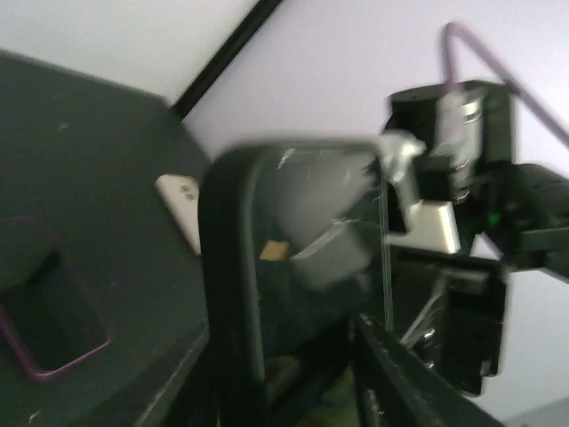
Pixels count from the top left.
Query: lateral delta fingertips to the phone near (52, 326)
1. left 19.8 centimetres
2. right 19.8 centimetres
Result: 1. left 19.8 centimetres
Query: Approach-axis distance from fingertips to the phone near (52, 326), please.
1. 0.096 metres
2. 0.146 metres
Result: 2. 0.146 metres
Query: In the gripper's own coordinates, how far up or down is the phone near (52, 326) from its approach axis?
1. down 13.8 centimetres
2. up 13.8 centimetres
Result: 1. down 13.8 centimetres
